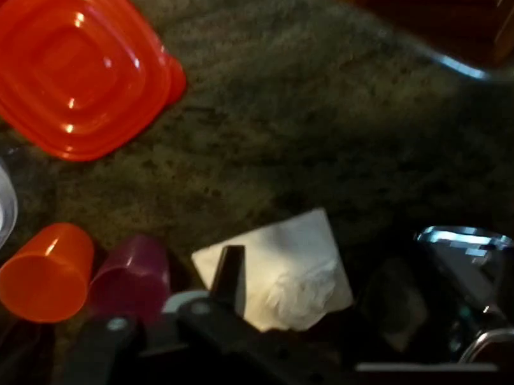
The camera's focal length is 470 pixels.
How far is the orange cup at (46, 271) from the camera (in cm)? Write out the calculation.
Actual span ≈ 7.8 cm
Edges: (23, 245), (80, 308)
Span in pixels = √((80 − 23)² + (308 − 245)²) = 85 px
Distance from the camera = focal length × actual span / span in pixels = 470 × 7.8 / 85 = 43.1 cm
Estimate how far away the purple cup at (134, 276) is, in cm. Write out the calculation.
Actual span ≈ 6.6 cm
Edges: (98, 271), (170, 282)
Span in pixels = √((170 − 98)² + (282 − 271)²) = 73 px
Distance from the camera = focal length × actual span / span in pixels = 470 × 6.6 / 73 = 42.5 cm
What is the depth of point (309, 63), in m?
0.454
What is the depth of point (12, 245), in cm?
49.3
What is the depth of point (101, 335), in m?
0.102
